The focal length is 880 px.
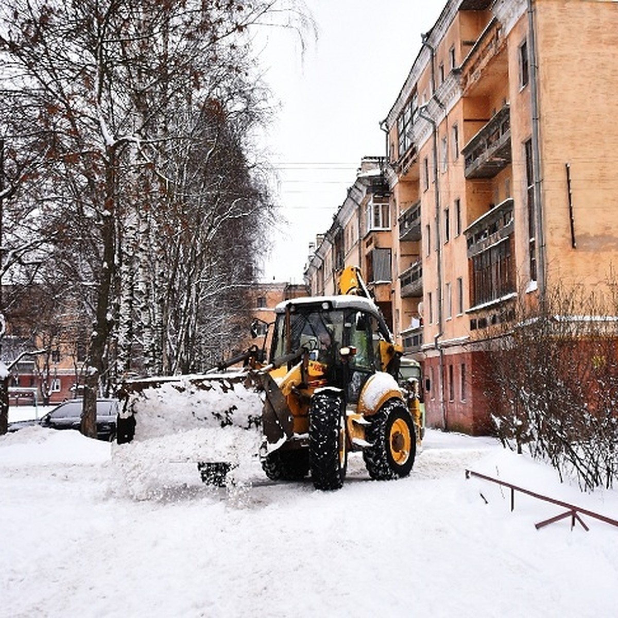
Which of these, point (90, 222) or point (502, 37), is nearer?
point (90, 222)

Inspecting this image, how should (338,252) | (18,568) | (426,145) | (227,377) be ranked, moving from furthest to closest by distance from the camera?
(338,252), (426,145), (227,377), (18,568)

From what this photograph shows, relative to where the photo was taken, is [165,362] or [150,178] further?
[165,362]

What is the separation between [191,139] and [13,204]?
4631 millimetres

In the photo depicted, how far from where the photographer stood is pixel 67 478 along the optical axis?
1370 centimetres

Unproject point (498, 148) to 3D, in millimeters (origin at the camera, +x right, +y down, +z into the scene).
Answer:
(5952, -5048, 27672)

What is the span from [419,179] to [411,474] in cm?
2737

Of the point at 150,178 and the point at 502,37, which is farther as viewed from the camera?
the point at 502,37

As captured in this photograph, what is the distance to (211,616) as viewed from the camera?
593 cm

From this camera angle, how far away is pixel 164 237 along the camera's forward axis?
21.9 meters

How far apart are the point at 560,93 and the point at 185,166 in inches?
417

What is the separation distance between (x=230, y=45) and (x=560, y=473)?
33.4 feet

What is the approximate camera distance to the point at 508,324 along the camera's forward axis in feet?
46.9

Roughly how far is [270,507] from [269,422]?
3.80ft

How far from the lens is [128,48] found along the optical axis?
1633 centimetres

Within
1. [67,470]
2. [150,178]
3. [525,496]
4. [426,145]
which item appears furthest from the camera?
[426,145]

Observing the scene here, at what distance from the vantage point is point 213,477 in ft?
40.4

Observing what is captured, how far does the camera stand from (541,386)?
10.7 m

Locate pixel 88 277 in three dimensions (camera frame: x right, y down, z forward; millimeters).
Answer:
(-7595, -1075, 30438)

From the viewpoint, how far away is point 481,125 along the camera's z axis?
32.4 meters

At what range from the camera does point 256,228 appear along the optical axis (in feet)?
102

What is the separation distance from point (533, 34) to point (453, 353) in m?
13.4

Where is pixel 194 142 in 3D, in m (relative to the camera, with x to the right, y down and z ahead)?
(-2.92, -4.25, 22.59)
